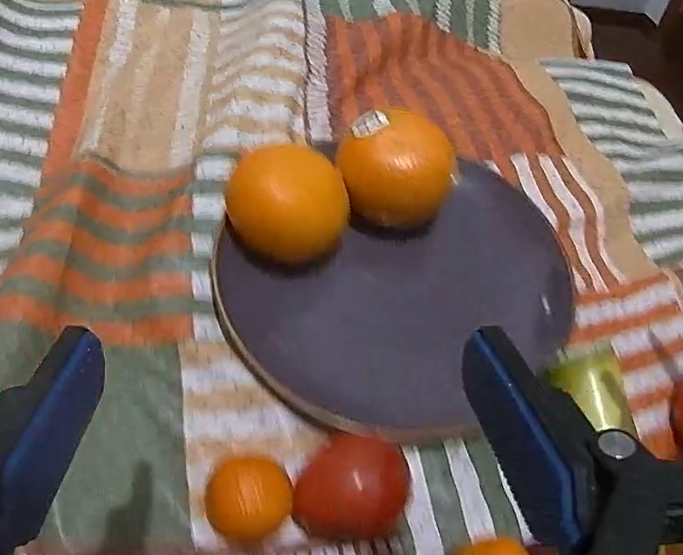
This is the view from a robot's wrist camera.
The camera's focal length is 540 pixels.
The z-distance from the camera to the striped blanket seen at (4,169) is 278 mm.
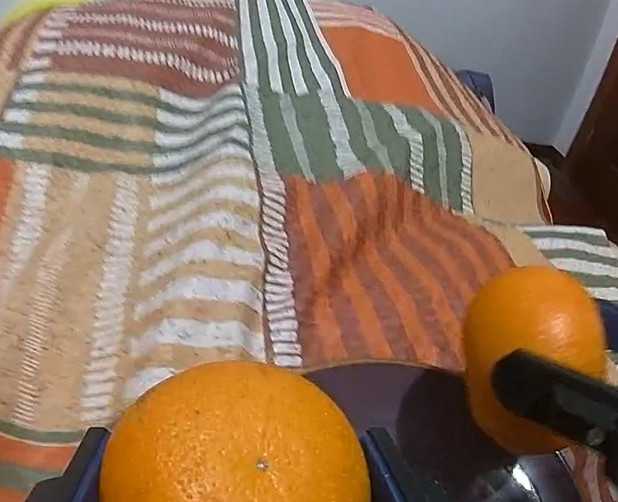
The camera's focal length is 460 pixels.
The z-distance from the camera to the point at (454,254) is 302 mm.
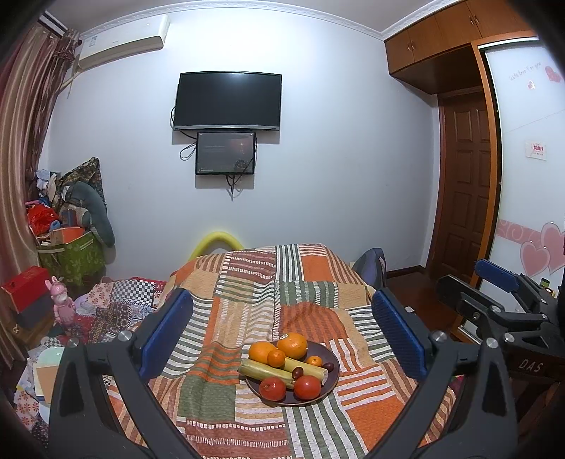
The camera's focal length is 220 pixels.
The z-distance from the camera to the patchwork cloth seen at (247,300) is 649 mm.
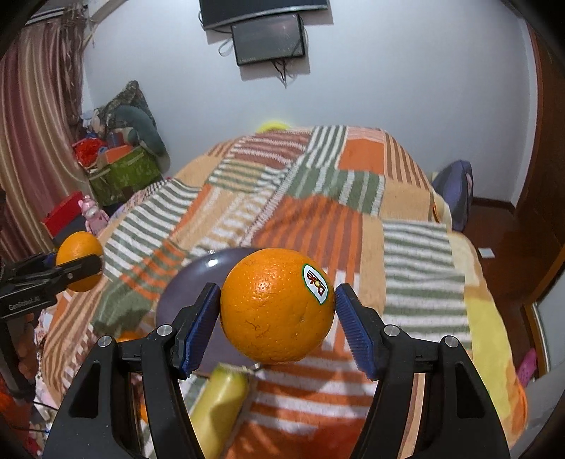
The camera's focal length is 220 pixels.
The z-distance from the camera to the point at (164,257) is 350 mm.
